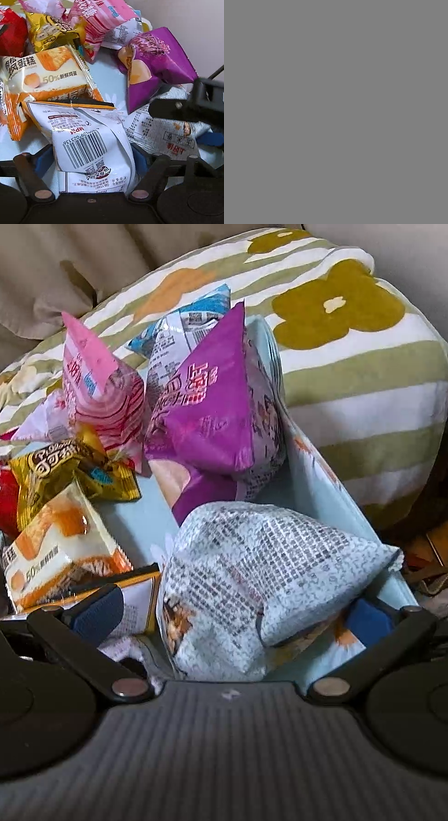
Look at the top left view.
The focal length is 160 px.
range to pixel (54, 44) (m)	0.178
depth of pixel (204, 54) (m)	0.706
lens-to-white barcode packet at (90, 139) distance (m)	0.114
